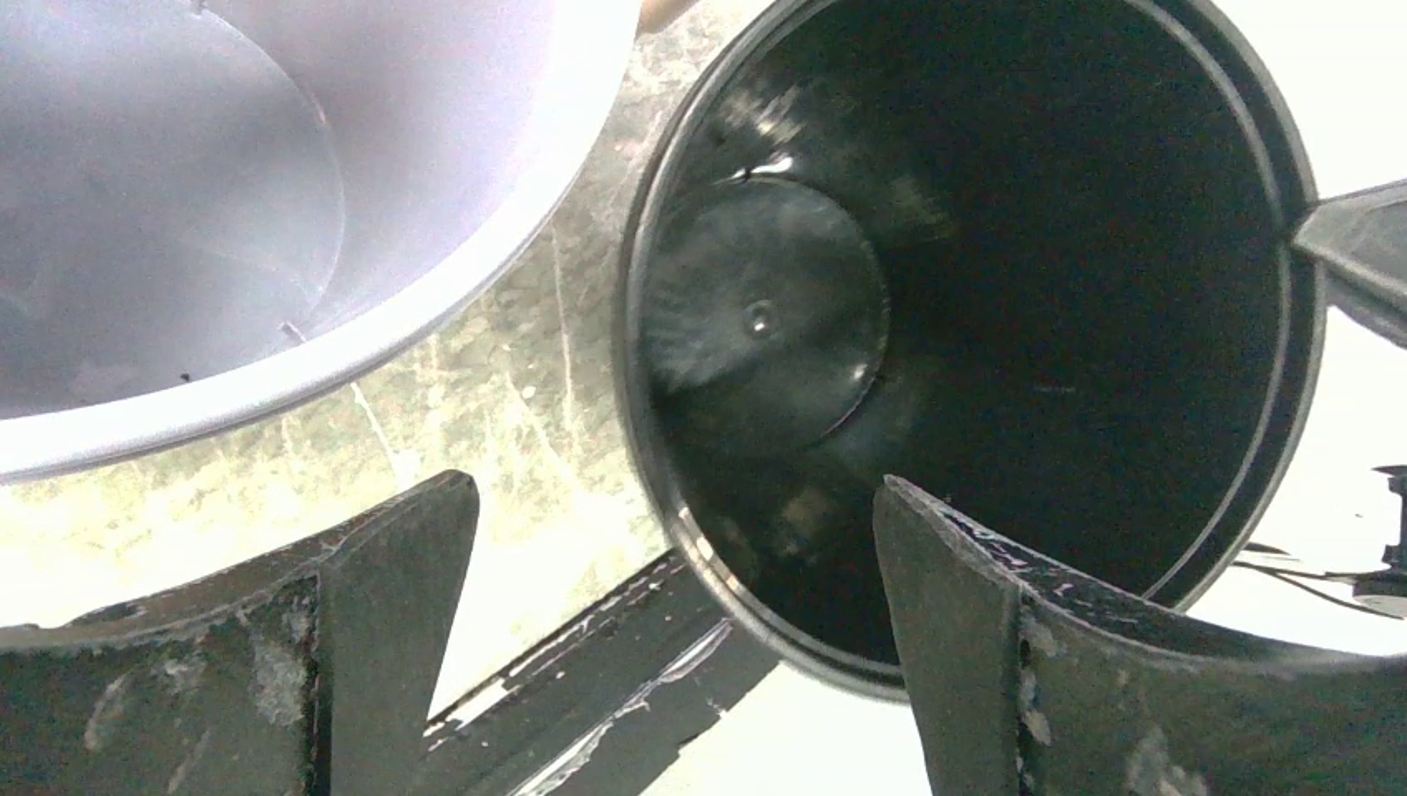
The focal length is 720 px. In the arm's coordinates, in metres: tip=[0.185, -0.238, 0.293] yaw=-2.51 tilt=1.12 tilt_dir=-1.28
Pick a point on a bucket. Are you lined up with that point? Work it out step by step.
Bucket: pixel (974, 294)
Spot straight below the gripper: (386, 488)
Gap right in the image ≈ 0.218 m
Gap up in the image ≈ 0.095 m
Image right, in the arm's axes = (cos(yaw), sin(yaw)) = (cos(-2.51), sin(-2.51)) = (-0.807, -0.590)
Image up, in the arm's axes = (-sin(yaw), cos(yaw)) = (0.590, -0.807)
Move = gap right * image right + gap up * image up = 0.218 * (-0.807, -0.590) + 0.095 * (0.590, -0.807) = (-0.120, -0.205) m
New position = tip + move = (0.185, -0.238) + (-0.120, -0.205) = (0.065, -0.443) m
Length of the move = sqrt((-0.120)^2 + (-0.205)^2) = 0.238 m
Lined up (within 0.02 m)? 0.238 >= 0.02, so no
